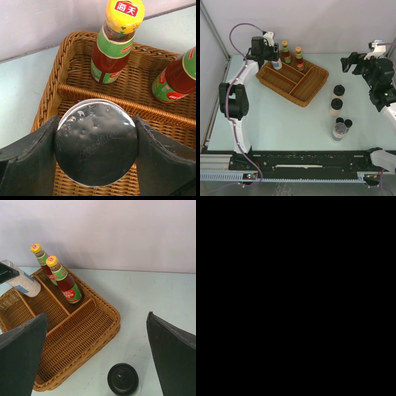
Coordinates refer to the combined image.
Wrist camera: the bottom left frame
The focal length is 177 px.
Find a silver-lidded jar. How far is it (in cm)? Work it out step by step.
Pixel: (21, 284)
Edges: (12, 287), (24, 271)
Apparent span = sqrt((24 - 12)**2 + (287 - 271)**2) = 20 px
Physical span ~ 5.9 cm
Depth = focal length * physical span / apparent span = 177 * 5.9 / 20 = 52.2 cm
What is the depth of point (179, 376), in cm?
9.1
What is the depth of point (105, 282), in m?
0.653
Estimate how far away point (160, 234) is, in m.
0.509
